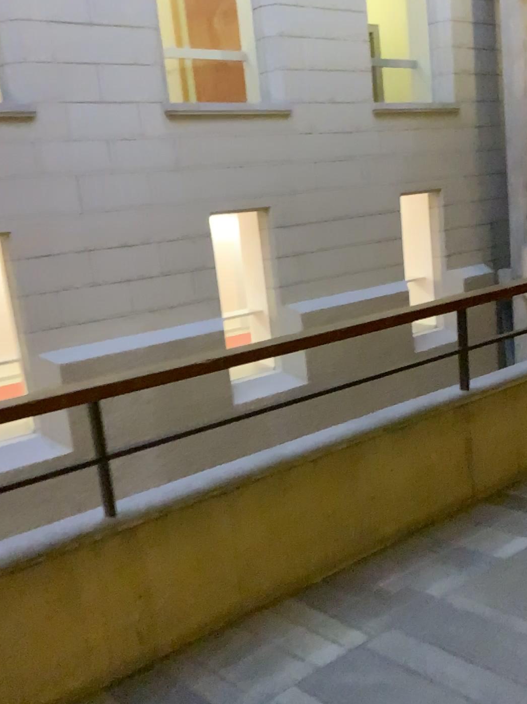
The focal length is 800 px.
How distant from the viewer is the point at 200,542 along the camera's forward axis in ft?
9.01

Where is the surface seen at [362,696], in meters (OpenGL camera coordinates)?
(0.28, -0.99, -2.26)

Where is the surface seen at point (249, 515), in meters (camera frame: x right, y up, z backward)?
(-0.05, -0.59, -2.87)

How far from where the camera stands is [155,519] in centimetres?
263

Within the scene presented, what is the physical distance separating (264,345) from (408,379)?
103 centimetres

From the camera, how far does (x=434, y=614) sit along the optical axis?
8.77ft

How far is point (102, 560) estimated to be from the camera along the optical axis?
2506 mm

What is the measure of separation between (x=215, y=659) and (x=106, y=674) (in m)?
0.35

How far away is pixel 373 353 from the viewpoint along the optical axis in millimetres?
3461

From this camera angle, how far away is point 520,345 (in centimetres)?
446

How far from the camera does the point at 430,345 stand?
369cm

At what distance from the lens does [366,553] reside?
324cm

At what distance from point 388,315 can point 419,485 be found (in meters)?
0.76

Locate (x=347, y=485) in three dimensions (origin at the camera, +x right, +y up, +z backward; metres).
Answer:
(0.33, -0.53, -3.18)

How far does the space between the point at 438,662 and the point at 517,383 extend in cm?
186

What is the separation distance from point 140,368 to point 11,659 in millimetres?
962

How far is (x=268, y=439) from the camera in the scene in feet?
10.4
